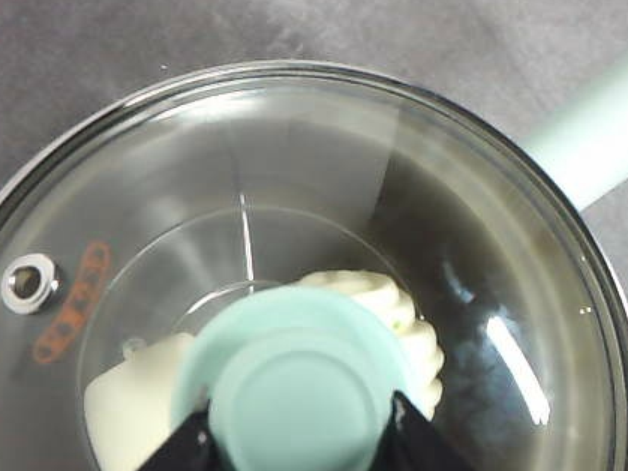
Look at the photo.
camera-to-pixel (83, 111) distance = 29.9cm
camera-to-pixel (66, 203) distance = 15.0cm
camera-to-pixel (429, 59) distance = 32.3cm
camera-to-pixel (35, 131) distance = 29.5cm
